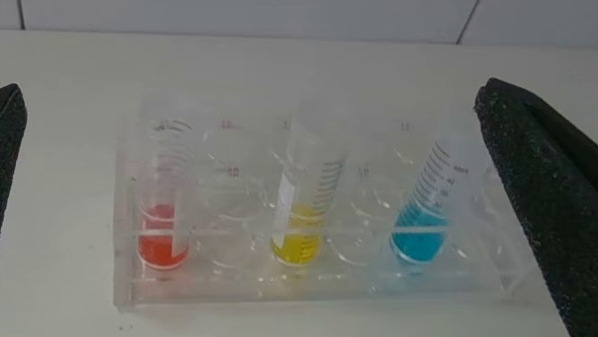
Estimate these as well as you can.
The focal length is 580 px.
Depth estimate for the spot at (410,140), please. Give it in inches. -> 19 inches
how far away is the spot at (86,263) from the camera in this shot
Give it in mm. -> 342 millimeters
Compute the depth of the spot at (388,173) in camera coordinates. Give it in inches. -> 17 inches
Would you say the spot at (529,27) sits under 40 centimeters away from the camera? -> no
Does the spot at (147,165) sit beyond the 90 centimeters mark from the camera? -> no
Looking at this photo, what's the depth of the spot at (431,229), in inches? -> 14 inches
